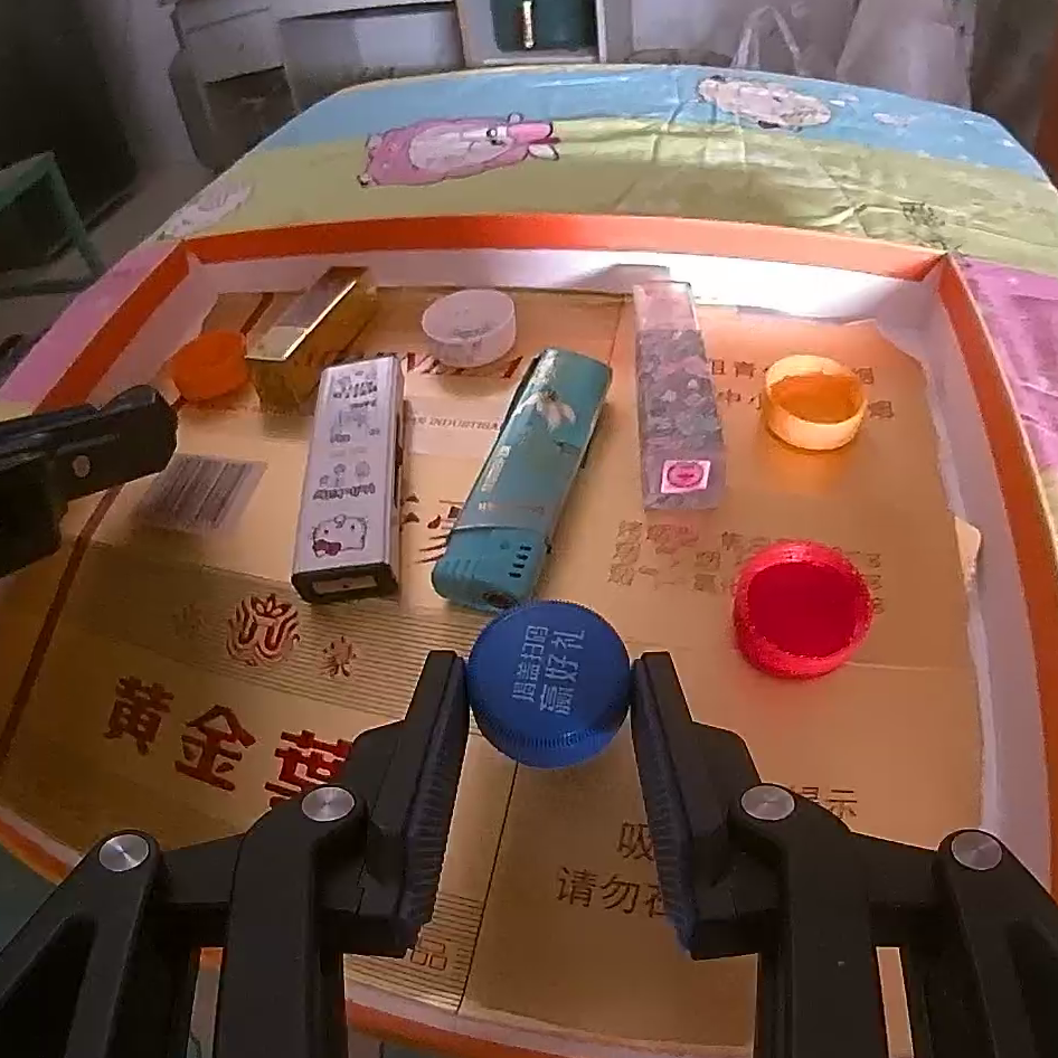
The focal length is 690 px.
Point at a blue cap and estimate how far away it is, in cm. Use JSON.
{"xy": [551, 681], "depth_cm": 11.6}
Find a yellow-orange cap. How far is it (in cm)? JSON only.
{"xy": [813, 399], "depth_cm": 18.6}
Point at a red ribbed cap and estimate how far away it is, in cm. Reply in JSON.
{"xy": [802, 604], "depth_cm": 14.3}
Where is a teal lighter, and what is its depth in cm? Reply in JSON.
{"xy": [520, 476], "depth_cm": 16.7}
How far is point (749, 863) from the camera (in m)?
0.072
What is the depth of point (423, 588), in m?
0.163
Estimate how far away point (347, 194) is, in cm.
33.2
